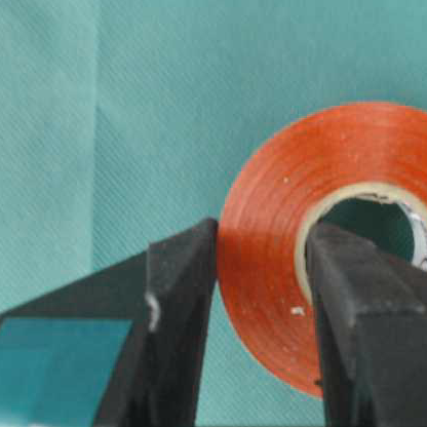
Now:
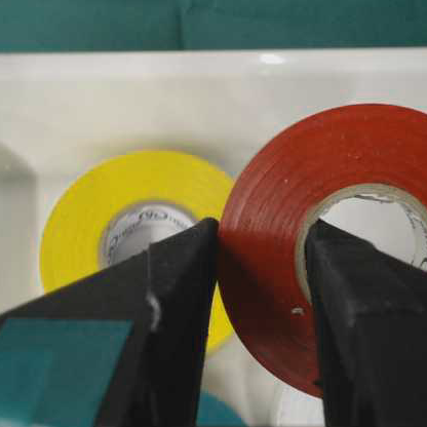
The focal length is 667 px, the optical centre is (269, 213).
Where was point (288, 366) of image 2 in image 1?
moved
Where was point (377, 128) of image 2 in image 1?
moved
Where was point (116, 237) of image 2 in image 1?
out of view
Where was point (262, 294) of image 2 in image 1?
moved
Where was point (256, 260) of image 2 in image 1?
moved
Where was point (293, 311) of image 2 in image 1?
moved
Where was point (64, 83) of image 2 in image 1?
out of view
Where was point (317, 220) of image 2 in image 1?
moved
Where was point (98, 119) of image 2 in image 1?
out of view
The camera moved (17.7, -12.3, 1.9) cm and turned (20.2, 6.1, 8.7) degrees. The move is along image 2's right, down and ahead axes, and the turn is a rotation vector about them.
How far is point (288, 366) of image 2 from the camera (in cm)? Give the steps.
In image 1: it moved, so can't triangulate
Depth by eye ≈ 14.5 cm
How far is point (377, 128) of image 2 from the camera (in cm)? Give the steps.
In image 1: it moved, so can't triangulate
Depth by eye ≈ 14.9 cm
